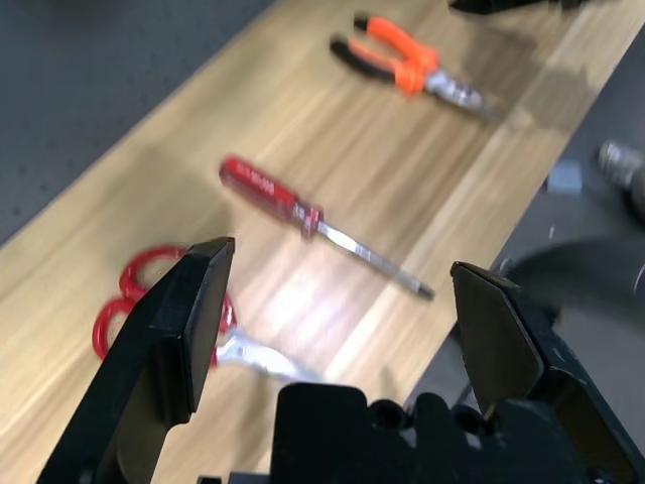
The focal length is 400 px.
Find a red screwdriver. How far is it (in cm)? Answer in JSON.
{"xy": [238, 173], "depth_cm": 29.3}
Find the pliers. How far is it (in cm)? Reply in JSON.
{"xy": [417, 75], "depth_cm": 32.7}
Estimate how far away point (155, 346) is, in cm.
7.7
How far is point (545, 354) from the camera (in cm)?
8.0
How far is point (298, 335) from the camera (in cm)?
27.5
